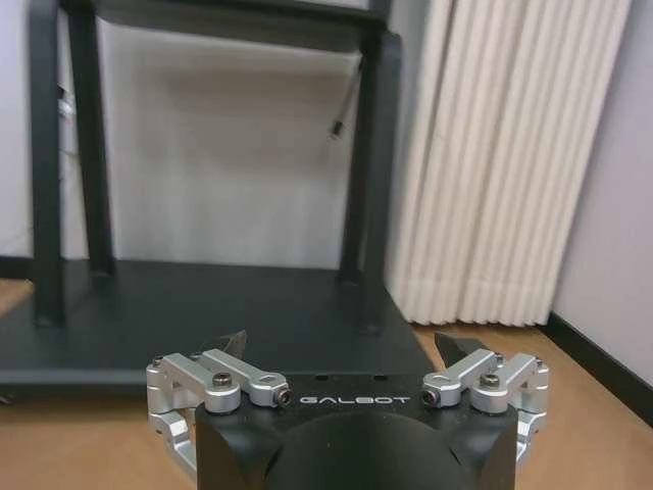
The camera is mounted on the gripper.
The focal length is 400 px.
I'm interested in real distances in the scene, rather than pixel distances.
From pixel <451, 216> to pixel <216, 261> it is 55.5 cm.
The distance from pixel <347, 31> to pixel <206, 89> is 36.1 cm.
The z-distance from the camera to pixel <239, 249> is 96.2 cm.
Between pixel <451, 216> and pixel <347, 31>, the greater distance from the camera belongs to pixel <451, 216>.
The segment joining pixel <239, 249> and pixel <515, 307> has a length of 65.1 cm.
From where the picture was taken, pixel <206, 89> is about 84.0 cm away.
